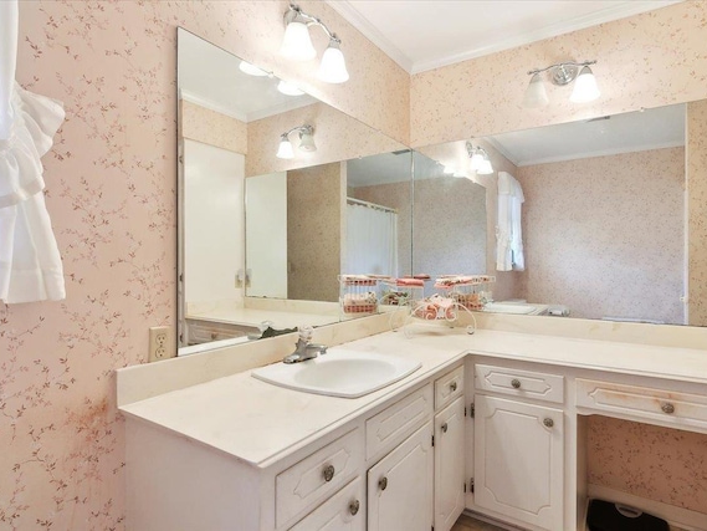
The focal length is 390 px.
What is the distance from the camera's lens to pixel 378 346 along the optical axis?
1930 mm

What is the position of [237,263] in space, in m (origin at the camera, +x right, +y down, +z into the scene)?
(-0.44, -0.01, 1.54)

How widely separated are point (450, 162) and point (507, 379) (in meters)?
1.42

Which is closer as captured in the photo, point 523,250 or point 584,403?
point 584,403

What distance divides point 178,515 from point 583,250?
217cm

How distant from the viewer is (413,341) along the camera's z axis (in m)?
2.04

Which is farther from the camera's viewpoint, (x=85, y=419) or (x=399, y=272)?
(x=399, y=272)

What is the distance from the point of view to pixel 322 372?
5.19 ft

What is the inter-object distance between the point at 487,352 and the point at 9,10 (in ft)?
6.13

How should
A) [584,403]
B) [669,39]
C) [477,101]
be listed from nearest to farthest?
[584,403] → [669,39] → [477,101]

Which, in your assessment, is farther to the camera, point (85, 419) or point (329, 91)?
point (329, 91)

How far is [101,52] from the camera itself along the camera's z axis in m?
1.12

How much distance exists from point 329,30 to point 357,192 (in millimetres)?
829

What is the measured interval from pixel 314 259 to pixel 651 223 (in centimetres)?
170

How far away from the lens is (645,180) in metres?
1.95

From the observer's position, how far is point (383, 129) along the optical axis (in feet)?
7.95

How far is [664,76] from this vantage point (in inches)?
74.7

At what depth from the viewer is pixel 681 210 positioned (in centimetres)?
186

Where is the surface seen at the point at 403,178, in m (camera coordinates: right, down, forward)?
(0.33, -0.57, 2.58)

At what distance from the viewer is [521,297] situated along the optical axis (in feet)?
7.52

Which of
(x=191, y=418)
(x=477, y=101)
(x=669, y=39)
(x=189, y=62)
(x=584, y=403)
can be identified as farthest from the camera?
(x=477, y=101)

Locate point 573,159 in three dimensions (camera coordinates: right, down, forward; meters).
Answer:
(1.22, -0.59, 2.15)

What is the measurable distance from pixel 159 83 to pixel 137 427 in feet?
3.38
